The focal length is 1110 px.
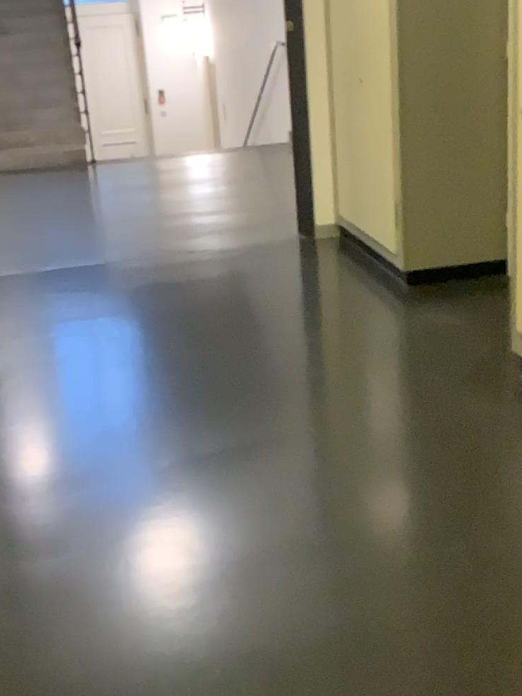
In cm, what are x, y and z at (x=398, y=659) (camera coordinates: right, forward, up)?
(31, 248, -70)

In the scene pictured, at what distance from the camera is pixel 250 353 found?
15.0ft

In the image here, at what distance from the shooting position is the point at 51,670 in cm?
254

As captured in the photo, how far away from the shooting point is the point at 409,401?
3953 millimetres

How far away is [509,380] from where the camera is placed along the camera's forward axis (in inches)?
161

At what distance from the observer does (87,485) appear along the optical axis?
136 inches

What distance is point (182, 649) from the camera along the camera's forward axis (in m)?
2.59

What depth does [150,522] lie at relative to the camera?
10.5 feet

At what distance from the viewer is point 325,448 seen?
11.9ft

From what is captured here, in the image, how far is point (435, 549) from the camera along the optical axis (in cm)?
294
